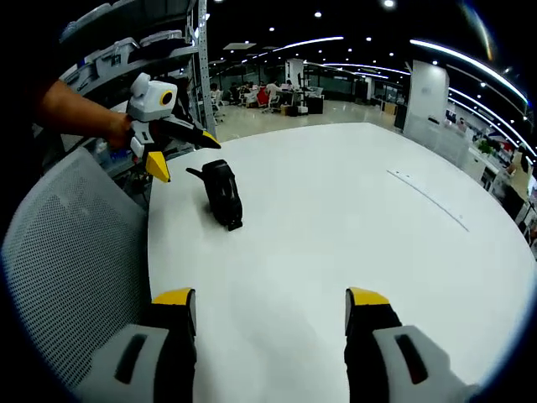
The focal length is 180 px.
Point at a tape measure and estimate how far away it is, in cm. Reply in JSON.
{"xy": [222, 194], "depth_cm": 25.5}
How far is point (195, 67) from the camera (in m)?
1.048
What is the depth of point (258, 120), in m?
4.061
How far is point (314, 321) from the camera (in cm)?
15.9
